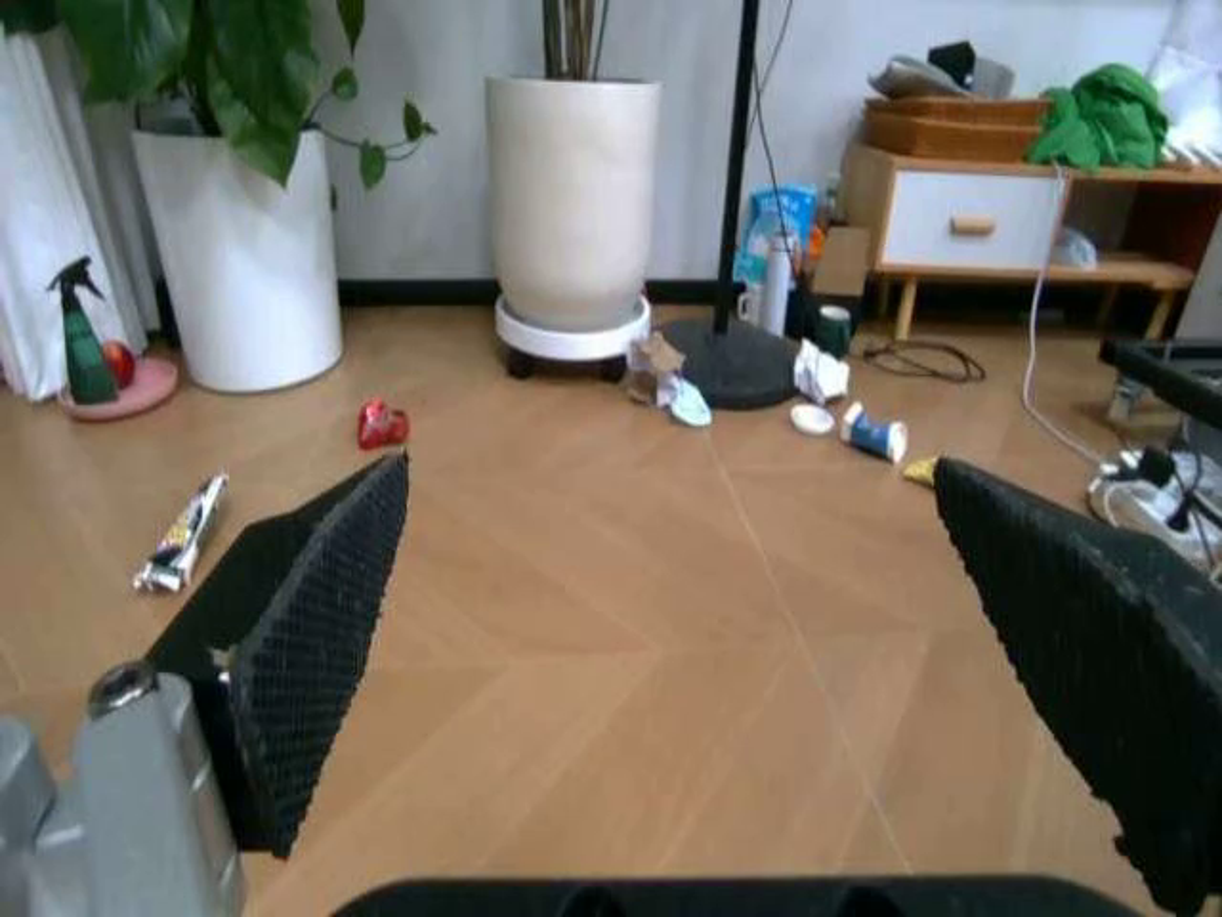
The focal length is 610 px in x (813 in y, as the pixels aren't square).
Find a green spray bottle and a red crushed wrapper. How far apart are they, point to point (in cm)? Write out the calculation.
Green spray bottle: pixel (90, 381), depth ≈ 127.0 cm
Red crushed wrapper: pixel (384, 425), depth ≈ 123.1 cm
Offset in the image plane ≈ 63.8 cm
Depth offset = 127.0 - 123.1 = 3.9 cm
Distance = √(offset in the image plane² + depth offset²) = √(63.8² + 3.9²) = 63.9 cm
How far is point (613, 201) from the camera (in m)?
1.336
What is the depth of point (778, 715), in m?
0.779
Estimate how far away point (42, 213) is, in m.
1.259
